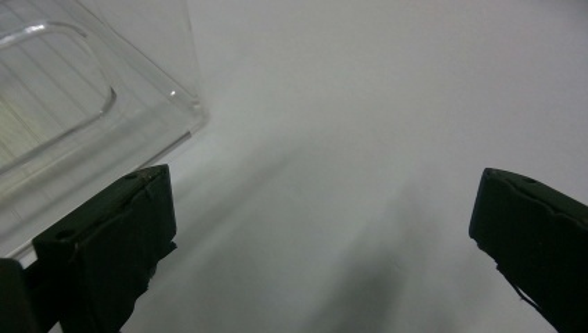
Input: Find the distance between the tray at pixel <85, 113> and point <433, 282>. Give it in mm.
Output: 169
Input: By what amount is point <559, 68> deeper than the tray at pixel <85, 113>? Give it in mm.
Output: 57
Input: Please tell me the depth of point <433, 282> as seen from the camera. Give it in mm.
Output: 119
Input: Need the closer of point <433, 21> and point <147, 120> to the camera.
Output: point <147, 120>
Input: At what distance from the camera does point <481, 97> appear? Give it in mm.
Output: 174
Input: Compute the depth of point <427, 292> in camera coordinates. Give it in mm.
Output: 117
